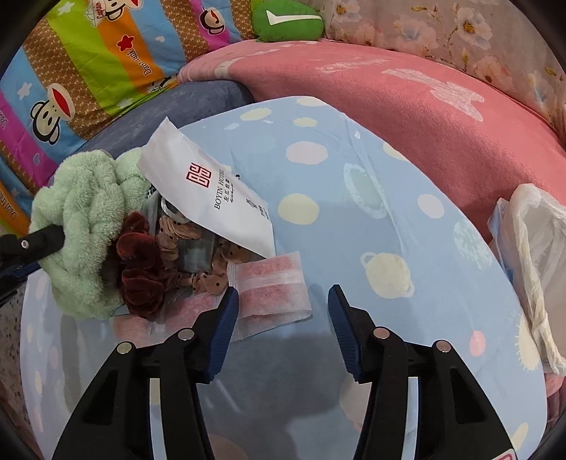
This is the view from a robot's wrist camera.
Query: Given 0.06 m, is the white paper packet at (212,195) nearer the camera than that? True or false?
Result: false
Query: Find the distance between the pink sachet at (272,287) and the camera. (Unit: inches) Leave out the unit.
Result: 4.9
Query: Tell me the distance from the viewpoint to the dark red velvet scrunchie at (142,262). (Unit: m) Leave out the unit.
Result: 0.106
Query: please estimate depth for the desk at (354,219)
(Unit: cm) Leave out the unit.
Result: 17.0
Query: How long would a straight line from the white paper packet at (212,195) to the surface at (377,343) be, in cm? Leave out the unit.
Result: 11.5
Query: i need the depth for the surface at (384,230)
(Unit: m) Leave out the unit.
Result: 0.161
